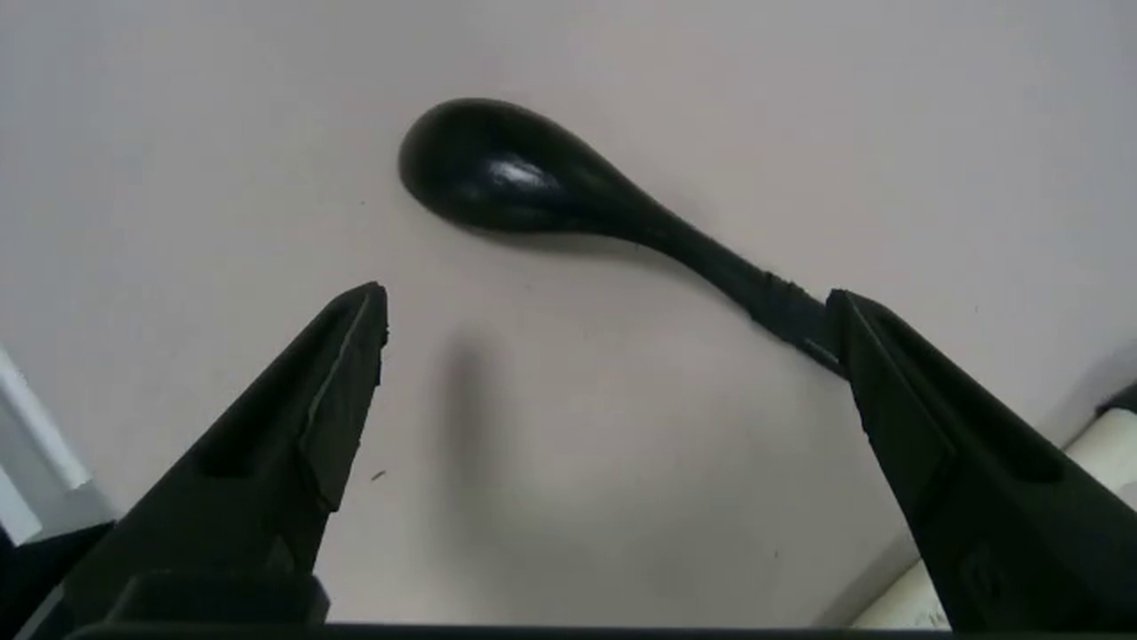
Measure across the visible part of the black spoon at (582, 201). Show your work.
Actual size ≈ 12.9 cm
Edge pixels: (409, 133), (800, 288)
Apparent size = √((800 - 409)² + (288 - 133)²) = 421 px
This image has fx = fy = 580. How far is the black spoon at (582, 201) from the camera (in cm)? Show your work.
Distance = focal length · actual size / apparent size = 580 · 12.9 / 421 = 17.8 cm
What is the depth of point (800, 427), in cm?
18.0
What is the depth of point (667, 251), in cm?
17.3
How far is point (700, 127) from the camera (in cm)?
19.1
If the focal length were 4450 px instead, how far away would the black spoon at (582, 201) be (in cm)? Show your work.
Distance = focal length · actual size / apparent size = 4450 · 12.9 / 421 = 136.4 cm
